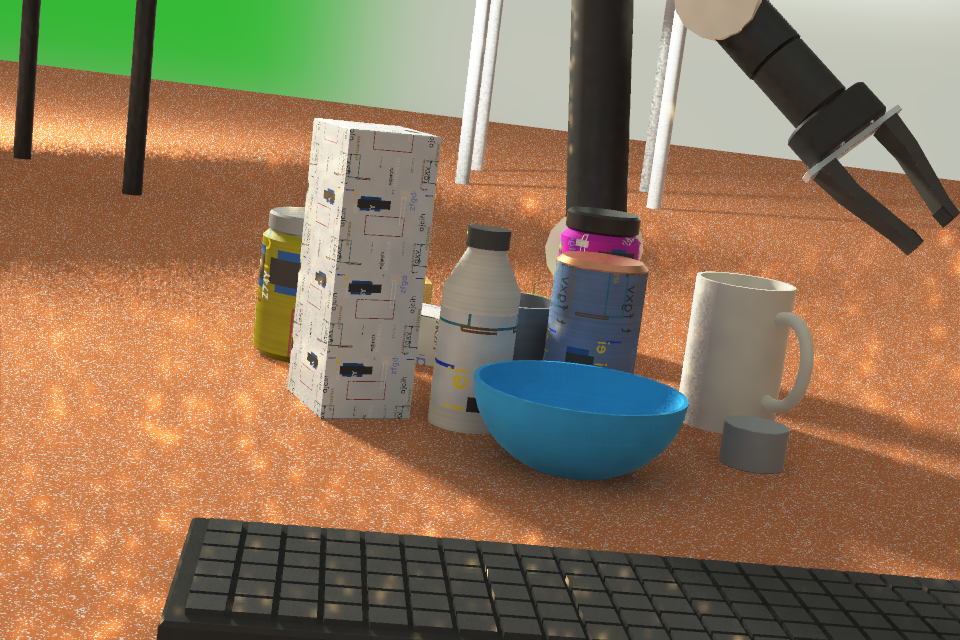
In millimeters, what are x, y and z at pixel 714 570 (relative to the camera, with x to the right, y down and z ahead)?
(117, 125, 702)

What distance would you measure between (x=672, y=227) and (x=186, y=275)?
1216 millimetres

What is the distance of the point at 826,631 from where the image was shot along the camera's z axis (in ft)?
2.10

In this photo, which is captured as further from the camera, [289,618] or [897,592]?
[897,592]

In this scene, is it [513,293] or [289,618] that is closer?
[289,618]

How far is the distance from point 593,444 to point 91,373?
377mm

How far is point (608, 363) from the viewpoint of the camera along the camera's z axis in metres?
0.99

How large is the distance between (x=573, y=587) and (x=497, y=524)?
0.13 metres

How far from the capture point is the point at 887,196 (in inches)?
157.55

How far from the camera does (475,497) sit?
826 millimetres

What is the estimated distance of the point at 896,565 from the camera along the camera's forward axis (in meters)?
0.80

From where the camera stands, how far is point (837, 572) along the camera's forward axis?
721 millimetres

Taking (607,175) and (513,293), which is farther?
(607,175)

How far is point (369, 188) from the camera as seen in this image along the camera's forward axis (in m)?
0.93

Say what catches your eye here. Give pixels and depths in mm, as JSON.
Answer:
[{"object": "bowl", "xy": [574, 431], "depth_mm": 842}, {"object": "mug", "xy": [741, 349], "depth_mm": 1036}]

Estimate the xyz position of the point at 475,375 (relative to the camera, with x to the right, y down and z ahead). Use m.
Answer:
(-0.003, 0.035, 0.899)

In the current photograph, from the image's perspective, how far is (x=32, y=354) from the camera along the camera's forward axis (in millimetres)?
1031

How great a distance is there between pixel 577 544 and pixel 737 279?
394 mm
